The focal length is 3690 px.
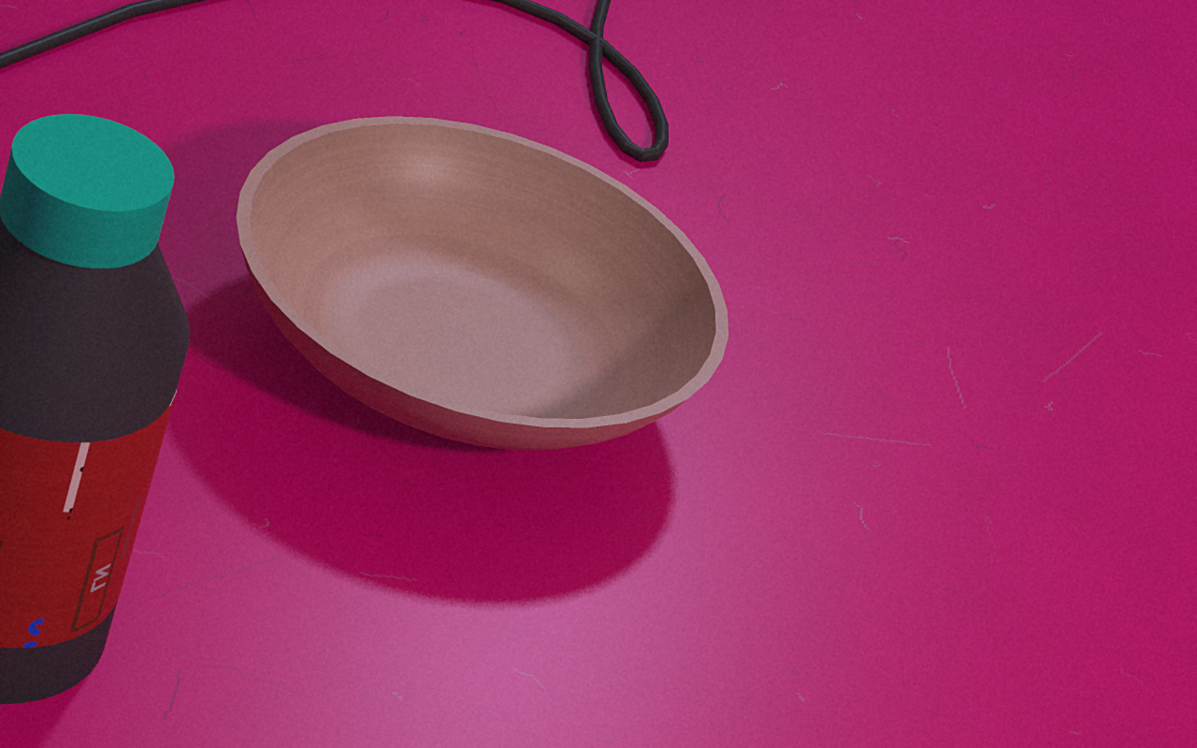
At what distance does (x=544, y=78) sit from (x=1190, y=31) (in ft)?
0.75

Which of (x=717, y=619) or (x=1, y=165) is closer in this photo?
(x=717, y=619)

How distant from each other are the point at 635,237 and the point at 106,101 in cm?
13.4

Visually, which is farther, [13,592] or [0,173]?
[0,173]

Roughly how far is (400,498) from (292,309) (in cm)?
4.7

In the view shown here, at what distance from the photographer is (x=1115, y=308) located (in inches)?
37.54

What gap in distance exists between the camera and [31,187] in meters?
0.66

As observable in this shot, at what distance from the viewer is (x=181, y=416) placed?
80.6 cm

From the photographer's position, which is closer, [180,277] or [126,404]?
[126,404]

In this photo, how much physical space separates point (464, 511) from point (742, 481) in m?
0.07

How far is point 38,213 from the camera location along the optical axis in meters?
0.67

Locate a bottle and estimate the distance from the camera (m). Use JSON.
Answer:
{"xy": [79, 386], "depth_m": 0.674}

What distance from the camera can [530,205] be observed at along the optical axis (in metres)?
0.88

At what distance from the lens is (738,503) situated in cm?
83.9

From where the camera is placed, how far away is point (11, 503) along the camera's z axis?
68.8 cm

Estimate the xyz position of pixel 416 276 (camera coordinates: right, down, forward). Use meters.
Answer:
(-0.043, -0.023, 0.867)

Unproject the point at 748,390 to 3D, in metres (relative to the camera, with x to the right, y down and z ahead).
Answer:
(0.036, 0.004, 0.876)

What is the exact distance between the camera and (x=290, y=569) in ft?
2.54
